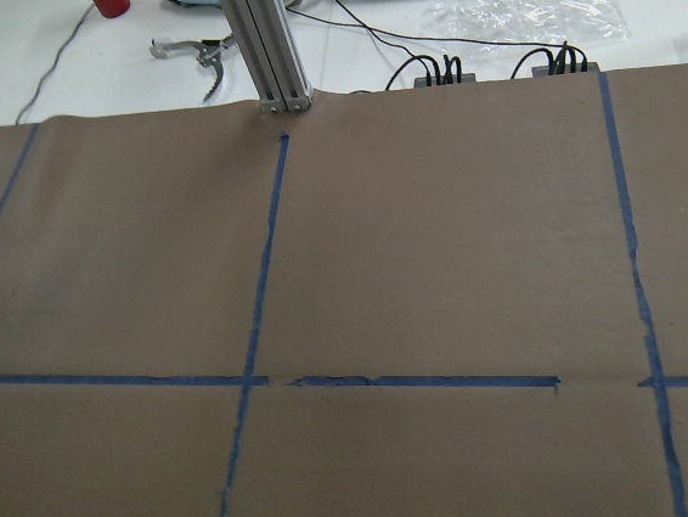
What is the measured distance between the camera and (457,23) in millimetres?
926

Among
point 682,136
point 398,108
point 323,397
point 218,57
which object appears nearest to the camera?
point 323,397

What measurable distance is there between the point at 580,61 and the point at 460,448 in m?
0.57

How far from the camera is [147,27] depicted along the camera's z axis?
1106mm

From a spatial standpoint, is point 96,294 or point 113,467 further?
point 96,294

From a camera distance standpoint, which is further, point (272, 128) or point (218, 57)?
point (218, 57)

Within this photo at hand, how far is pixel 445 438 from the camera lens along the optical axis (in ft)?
1.68

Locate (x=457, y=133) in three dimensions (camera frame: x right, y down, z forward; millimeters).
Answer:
(140, -154, 690)

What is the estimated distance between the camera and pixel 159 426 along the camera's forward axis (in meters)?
0.57

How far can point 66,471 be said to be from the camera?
1.868 ft

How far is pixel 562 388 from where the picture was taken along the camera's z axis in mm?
513

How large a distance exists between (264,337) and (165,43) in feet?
2.29

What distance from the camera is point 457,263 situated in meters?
0.60

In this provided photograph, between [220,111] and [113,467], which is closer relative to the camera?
[113,467]

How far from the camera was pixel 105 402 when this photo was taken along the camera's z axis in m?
0.60

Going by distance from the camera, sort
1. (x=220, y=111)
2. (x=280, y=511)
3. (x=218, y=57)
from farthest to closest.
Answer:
1. (x=218, y=57)
2. (x=220, y=111)
3. (x=280, y=511)

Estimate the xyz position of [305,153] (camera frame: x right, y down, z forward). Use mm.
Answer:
(-49, -133, 721)

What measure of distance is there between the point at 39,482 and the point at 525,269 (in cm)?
54.1

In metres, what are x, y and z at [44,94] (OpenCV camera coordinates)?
(-0.556, -0.304, 1.062)

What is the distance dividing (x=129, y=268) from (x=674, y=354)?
59.5 centimetres

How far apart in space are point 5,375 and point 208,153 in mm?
357

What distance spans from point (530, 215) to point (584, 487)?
0.920ft

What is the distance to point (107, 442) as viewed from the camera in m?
0.58
